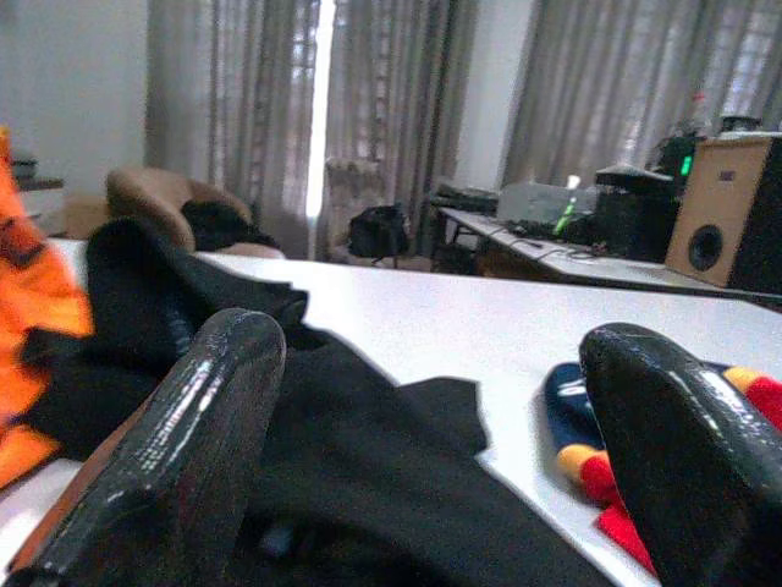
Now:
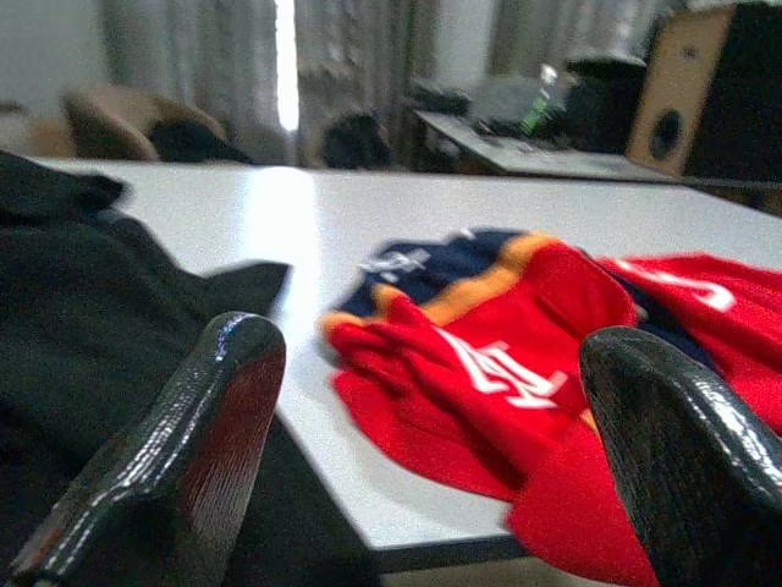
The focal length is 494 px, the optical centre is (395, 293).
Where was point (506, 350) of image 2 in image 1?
hidden
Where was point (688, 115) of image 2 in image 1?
[729, 232]
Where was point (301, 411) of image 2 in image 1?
[582, 546]
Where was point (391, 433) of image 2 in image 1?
hidden
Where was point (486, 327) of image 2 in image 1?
hidden
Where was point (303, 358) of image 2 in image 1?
[541, 483]
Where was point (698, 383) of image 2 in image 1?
on the gripper
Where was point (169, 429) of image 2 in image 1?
on the gripper
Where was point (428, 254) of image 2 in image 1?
hidden
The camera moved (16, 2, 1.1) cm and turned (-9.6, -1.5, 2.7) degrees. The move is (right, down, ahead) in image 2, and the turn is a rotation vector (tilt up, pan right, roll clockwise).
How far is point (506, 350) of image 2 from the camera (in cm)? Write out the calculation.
Match in image 1: hidden, so can't triangulate
Depth ≈ 30.4 cm
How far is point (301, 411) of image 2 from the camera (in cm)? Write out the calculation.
Match in image 1: (582, 546)
Lens distortion: small
With the camera's turn undone = (582, 546) rotated by (9.6, 1.5, -2.7) degrees = (593, 442)
Disparity in x = 593 - 301 = 292 px
Pixels from centre = 593 - 395 = 198 px
Depth = (focal length × move right - pixels from centre × move ahead) / disparity = (494 × 16 - 198 × 1.1) / 292 = (7904 - 217.8) / 292 = 7686.2 / 292 = 26.3 cm
